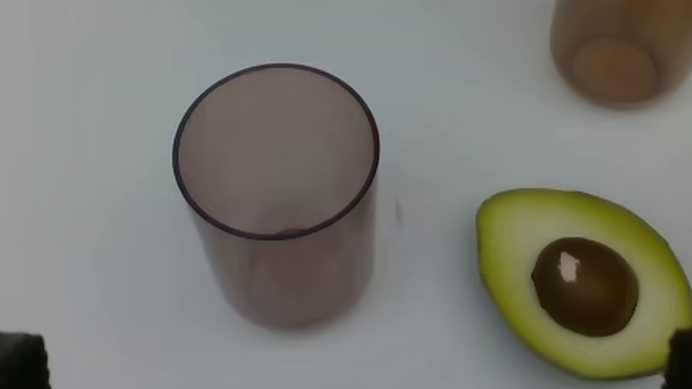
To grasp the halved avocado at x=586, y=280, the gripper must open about 2.9 in.
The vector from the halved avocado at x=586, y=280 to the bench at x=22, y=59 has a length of 11.4 in.
